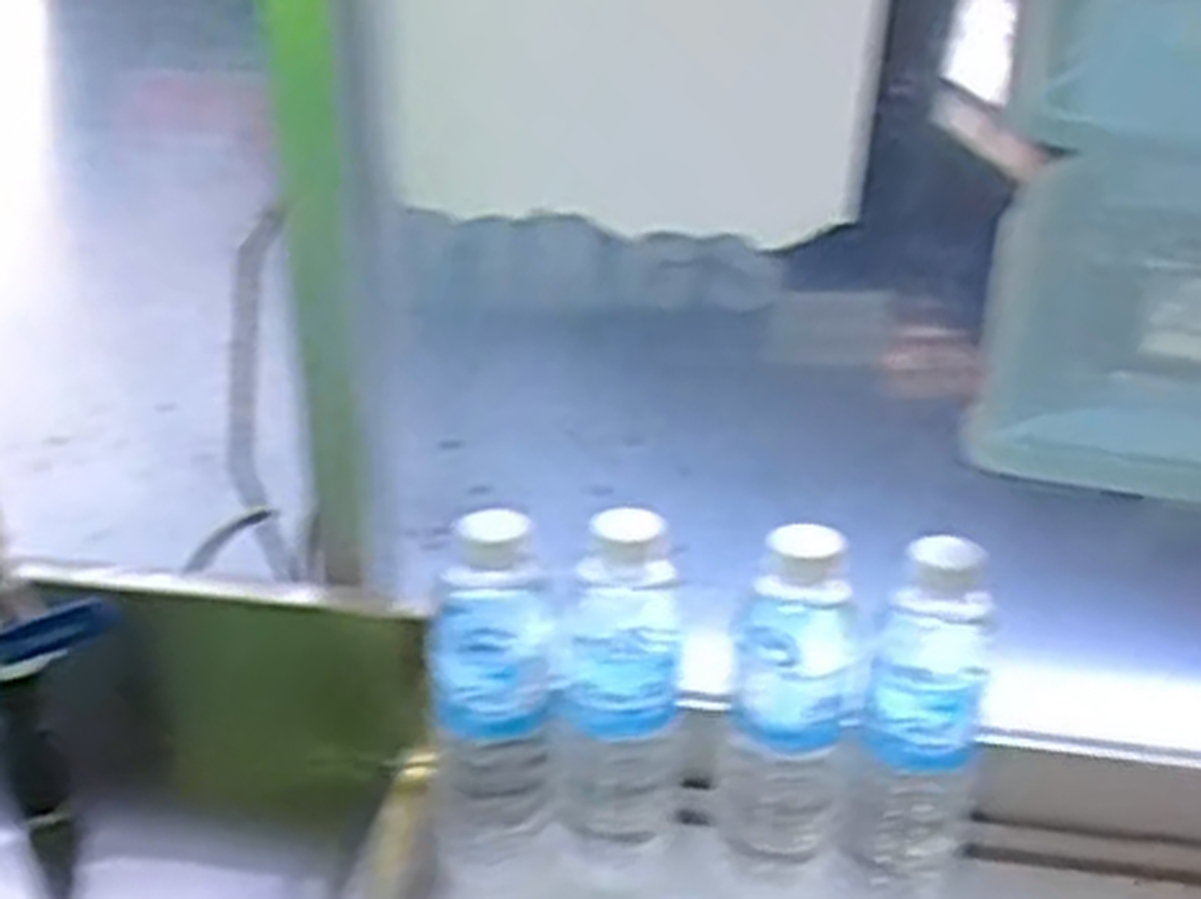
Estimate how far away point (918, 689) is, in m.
0.68
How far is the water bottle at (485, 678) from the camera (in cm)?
72.7
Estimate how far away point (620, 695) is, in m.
0.70
